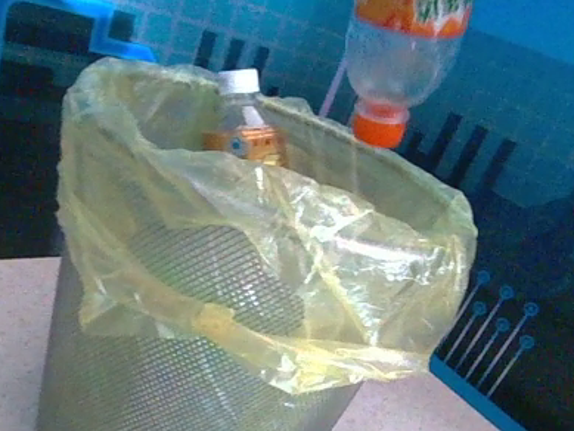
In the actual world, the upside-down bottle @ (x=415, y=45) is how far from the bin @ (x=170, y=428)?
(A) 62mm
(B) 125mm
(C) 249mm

(C)

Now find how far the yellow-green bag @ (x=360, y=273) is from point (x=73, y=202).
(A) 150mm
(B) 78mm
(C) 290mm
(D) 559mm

(A)

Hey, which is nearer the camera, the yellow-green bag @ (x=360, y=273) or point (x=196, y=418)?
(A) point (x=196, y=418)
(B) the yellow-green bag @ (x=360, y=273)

(B)

